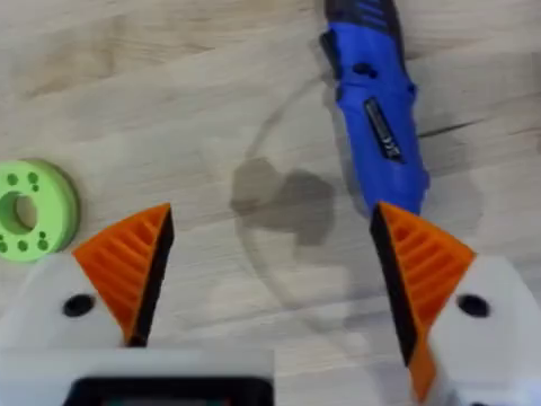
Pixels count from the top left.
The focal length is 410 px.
Q: Please report the distance between the lens and the surface at x=302, y=314. Reply in plain English.
A: Maybe 353mm.
Q: Please report the distance between the lens and the surface at x=409, y=128. Reply in plain English.
A: Maybe 285mm.
Q: Please report the distance between the lens and the surface at x=453, y=47. Reply in plain English.
A: Maybe 308mm.
Q: Please report the distance between the lens and the surface at x=387, y=117. Reply in plain English.
A: Maybe 280mm.
Q: Please report the distance between the lens and the surface at x=384, y=307. Reply in plain English.
A: Maybe 344mm.
